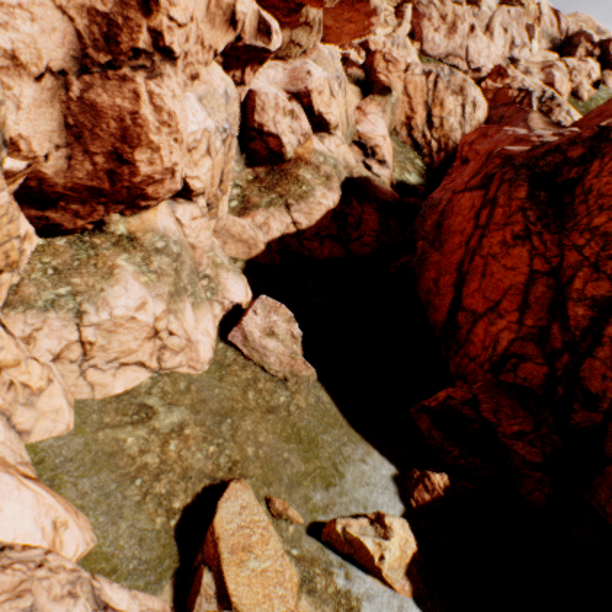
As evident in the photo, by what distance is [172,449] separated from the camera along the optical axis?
42.9 feet

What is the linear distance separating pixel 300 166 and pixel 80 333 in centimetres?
1588

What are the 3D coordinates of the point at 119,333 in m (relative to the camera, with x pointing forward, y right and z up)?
(13.55, -5.20, -0.71)

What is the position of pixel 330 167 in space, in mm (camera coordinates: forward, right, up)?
(25622, 1440, 7870)

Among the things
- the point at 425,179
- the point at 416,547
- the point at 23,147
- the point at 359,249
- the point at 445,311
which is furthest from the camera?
the point at 425,179

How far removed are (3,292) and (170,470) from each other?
19.2 feet

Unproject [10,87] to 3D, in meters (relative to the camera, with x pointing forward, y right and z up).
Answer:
(9.10, -5.77, 4.31)

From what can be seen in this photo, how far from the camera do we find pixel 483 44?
51.3 metres

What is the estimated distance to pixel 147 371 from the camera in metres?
14.7

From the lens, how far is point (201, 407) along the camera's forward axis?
47.4 ft

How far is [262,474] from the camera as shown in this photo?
523 inches

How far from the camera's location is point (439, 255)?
22576mm

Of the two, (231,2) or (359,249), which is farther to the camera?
(359,249)

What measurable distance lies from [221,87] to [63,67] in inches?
275

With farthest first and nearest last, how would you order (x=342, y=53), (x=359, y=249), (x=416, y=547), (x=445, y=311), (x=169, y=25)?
(x=342, y=53)
(x=359, y=249)
(x=445, y=311)
(x=416, y=547)
(x=169, y=25)

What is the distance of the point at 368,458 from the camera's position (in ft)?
48.8

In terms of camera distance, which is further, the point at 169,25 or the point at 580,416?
the point at 580,416

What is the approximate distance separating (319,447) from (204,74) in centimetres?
1317

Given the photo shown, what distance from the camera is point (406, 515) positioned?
13.7m

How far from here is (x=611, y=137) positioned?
1627cm

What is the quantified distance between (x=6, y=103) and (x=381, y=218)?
72.7 ft

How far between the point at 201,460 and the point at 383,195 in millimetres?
20940

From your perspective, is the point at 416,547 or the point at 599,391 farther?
the point at 599,391
